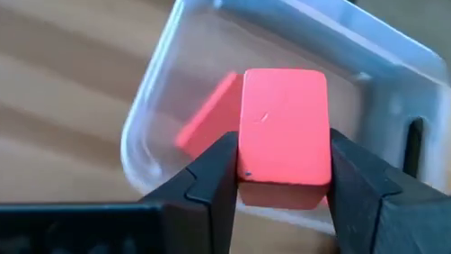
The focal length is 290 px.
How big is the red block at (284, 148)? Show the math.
True size ≈ 4.8 cm
Edges: (284, 69), (284, 207)
Apparent size = 207 - 69 = 138 px
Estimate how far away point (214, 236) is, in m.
0.07
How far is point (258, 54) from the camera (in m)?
0.25
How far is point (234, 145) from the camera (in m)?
0.09
